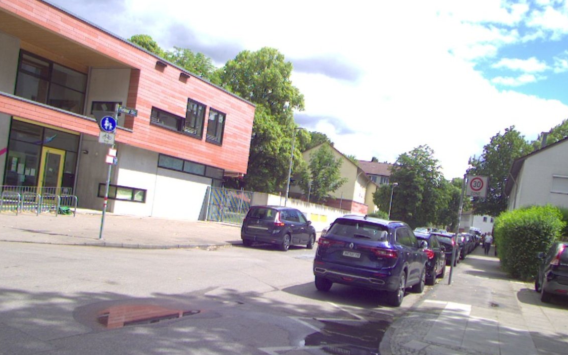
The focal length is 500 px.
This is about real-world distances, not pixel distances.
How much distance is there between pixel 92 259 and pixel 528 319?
9172 millimetres

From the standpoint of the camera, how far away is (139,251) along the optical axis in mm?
13104

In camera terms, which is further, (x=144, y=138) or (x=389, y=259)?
(x=144, y=138)

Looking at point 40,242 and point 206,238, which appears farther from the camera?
point 206,238

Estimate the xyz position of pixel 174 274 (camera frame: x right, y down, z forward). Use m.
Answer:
(-2.24, 1.92, 10.11)

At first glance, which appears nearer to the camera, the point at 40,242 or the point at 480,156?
the point at 40,242

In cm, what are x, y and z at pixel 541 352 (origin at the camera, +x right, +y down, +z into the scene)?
(367, 239, 685)

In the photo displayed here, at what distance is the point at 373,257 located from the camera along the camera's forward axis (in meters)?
9.41

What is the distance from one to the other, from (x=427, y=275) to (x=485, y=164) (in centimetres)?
6290

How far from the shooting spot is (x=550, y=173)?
37.3 m

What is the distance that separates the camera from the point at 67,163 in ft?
84.6

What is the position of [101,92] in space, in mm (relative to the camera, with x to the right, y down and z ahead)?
(-8954, -3964, 25079)

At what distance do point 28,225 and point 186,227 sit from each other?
24.7ft

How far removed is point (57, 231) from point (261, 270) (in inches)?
257

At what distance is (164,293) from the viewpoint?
26.5 feet

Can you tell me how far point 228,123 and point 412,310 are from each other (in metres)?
22.6

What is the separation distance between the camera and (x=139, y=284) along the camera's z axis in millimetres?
8546

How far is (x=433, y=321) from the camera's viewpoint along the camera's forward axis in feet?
27.3

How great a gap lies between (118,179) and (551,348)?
67.8ft

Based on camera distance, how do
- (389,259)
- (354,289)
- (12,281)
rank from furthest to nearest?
(354,289), (389,259), (12,281)

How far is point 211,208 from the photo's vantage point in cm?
2994

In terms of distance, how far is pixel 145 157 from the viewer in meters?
25.4

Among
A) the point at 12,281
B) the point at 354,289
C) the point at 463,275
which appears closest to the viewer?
the point at 12,281
